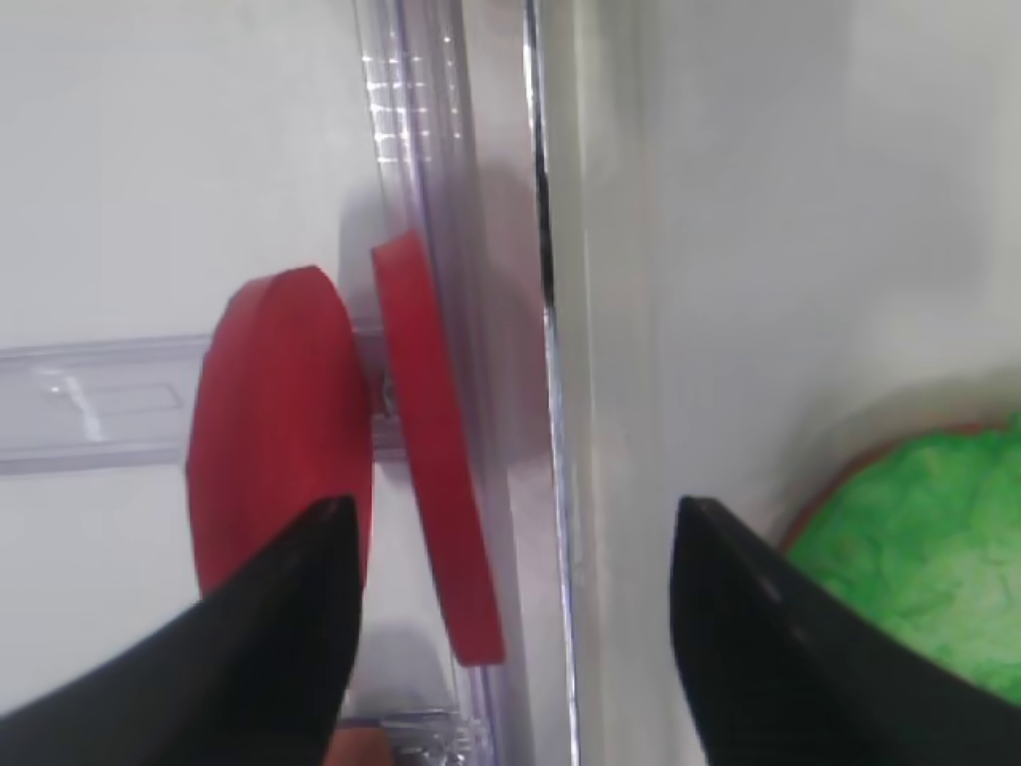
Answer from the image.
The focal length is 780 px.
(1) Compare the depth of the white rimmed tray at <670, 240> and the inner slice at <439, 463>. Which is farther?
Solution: the white rimmed tray
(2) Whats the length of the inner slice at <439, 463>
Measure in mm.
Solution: That's around 73 mm.
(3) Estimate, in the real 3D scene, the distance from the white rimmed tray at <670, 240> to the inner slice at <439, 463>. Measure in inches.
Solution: Looks like 3.7 in.
